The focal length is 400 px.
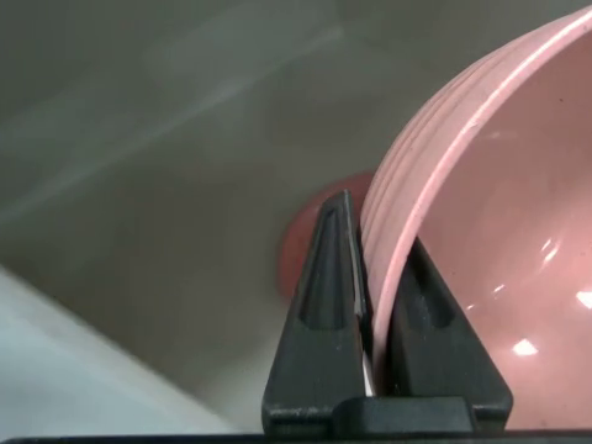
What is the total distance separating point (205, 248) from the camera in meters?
0.400

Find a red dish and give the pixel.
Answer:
(306,241)

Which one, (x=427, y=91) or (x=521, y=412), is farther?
(x=427, y=91)

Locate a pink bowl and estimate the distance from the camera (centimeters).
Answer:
(554, 222), 14.9 centimeters

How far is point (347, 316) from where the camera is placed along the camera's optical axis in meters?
0.077

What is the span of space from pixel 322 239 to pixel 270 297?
0.837ft

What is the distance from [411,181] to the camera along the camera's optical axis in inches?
3.20

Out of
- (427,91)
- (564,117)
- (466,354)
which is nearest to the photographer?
(466,354)

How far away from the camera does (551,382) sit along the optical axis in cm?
14.2

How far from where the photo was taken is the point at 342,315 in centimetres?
7.8

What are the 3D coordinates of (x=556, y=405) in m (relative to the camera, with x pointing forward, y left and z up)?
(0.137, -0.095, -0.067)

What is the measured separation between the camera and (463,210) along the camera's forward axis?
140mm

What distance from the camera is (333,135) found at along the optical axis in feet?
1.541

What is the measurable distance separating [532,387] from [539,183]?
77 mm

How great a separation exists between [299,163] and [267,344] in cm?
21.5

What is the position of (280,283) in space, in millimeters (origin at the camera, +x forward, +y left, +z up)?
(345, 13, -52)

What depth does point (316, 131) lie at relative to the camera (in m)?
0.469

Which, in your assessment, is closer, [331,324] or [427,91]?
[331,324]
